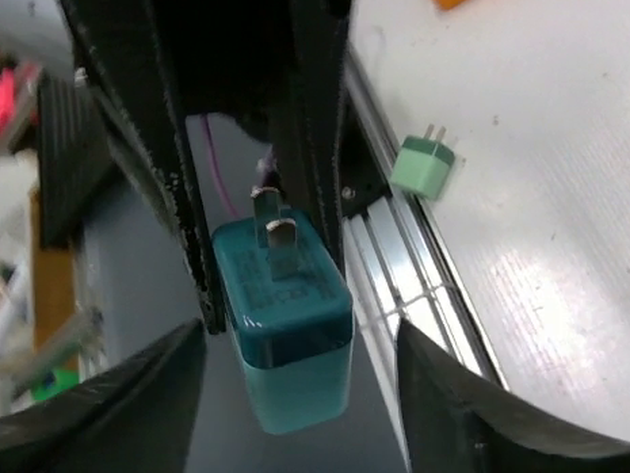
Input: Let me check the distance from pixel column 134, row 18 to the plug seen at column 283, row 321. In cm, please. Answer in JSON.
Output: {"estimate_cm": 7.4}
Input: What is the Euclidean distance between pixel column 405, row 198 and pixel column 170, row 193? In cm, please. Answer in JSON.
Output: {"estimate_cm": 37.2}
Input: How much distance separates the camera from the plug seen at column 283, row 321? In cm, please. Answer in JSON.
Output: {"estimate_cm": 11.3}
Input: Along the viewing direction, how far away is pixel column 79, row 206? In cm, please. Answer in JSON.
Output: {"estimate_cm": 88.1}
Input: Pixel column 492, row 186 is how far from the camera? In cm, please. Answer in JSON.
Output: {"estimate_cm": 43.2}
